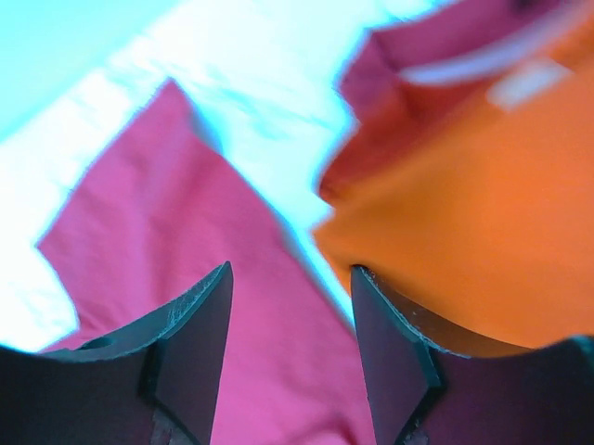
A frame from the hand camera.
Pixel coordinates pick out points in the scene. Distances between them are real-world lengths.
[INFO] d(the spot at x=145, y=306, the spot at x=83, y=294): 3 inches
[INFO] line length the spot at x=148, y=400 to the spot at x=45, y=334: 13 inches
[INFO] measured depth of the spot at x=45, y=334: 13 inches
[INFO] depth at the spot at x=173, y=107: 10 inches
[INFO] measured distance the spot at x=341, y=104 to the spot at x=173, y=107: 5 inches
[INFO] depth to the spot at x=83, y=294: 12 inches
[INFO] measured depth of the spot at x=341, y=104: 9 inches
[INFO] the spot at x=145, y=306 z distance from camera: 11 inches
